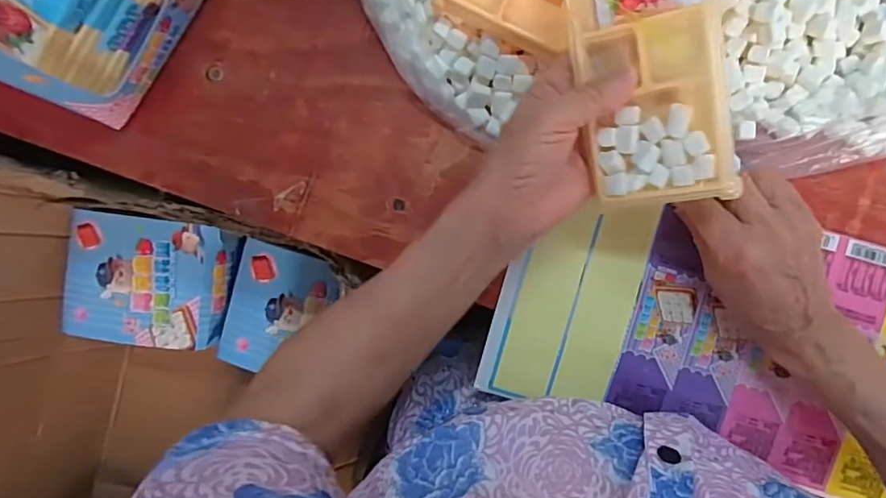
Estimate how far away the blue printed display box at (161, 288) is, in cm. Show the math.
Edges: (65, 272), (230, 293)
Actual size ≈ 19.1 cm
Apparent size = sqrt((230 - 65)^2 + (293 - 272)^2) = 166 px
Focal length ≈ 560 px
Distance from the camera = focal length * actual size / apparent size = 560 * 19.1 / 166 = 64.4 cm
